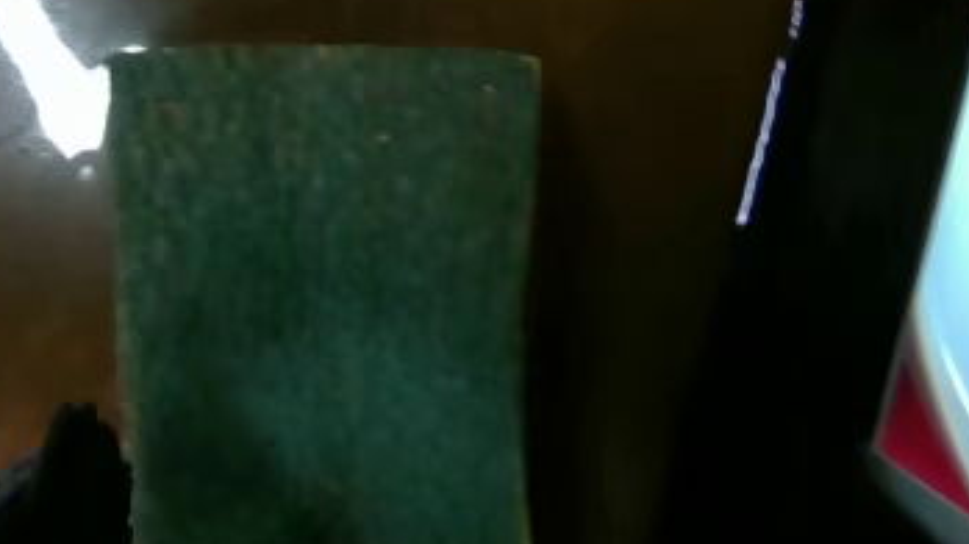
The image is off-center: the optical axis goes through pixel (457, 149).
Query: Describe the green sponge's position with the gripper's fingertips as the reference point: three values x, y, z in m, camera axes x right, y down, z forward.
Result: (-0.014, -0.010, 0.015)
